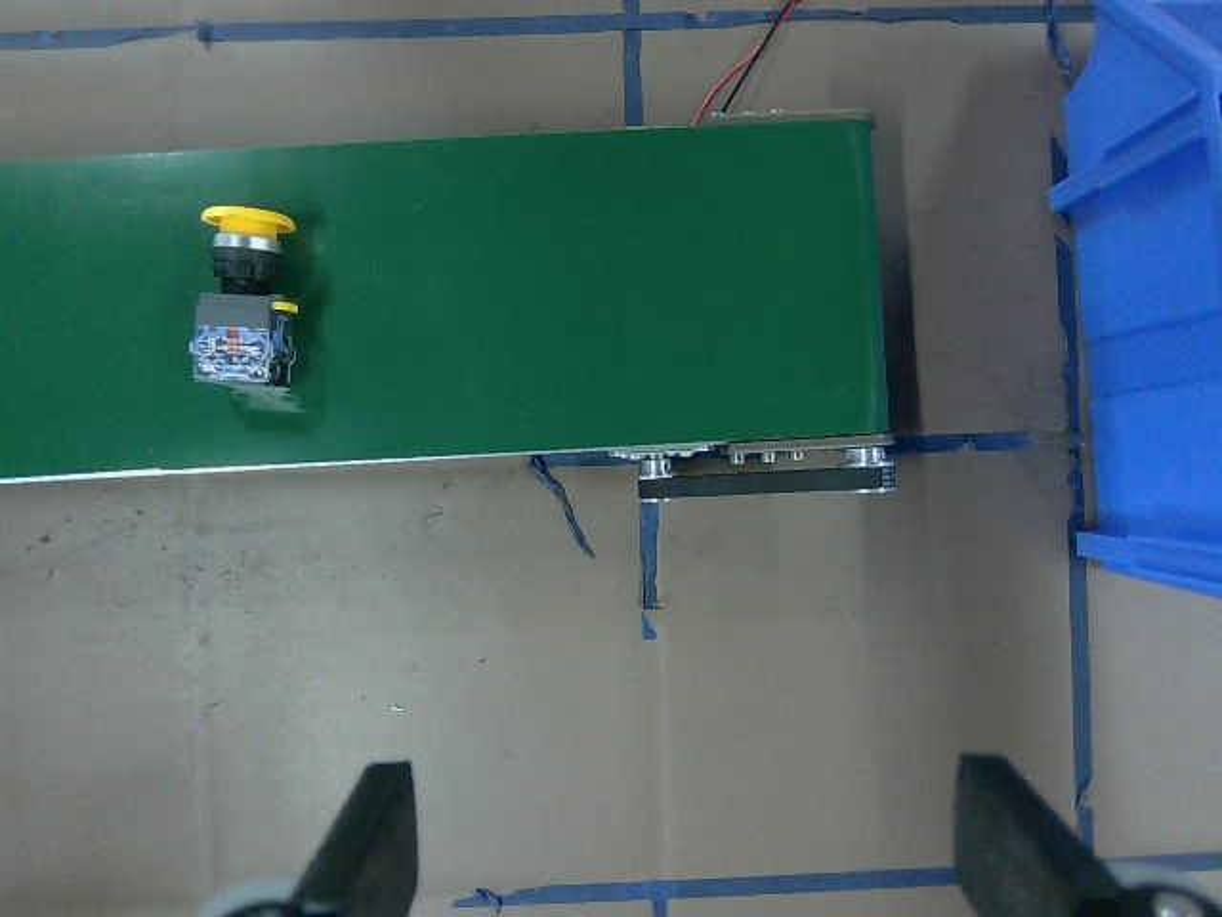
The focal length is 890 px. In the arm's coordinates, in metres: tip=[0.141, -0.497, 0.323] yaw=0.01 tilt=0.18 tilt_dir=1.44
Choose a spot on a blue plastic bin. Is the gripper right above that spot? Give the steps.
Blue plastic bin: pixel (1138, 191)
Where the gripper would land: (625, 607)
Error right in the picture ≈ 0.248 m
Error up in the picture ≈ 0.198 m
Picture right, in the arm's axes = (cos(yaw), sin(yaw)) = (cos(0.01), sin(0.01)) = (1.000, 0.010)
Picture up, in the arm's axes = (-sin(yaw), cos(yaw)) = (-0.010, 1.000)
Move = error right × picture right + error up × picture up = 0.248 × (1.000, 0.010) + 0.198 × (-0.010, 1.000) = (0.246, 0.200) m
Goal = tip + move = (0.141, -0.497) + (0.246, 0.200) = (0.387, -0.297) m
Distance to move = √(0.246² + 0.200²) = 0.317 m
Lined up (within 0.02 m)? 0.317 ≥ 0.02, so no
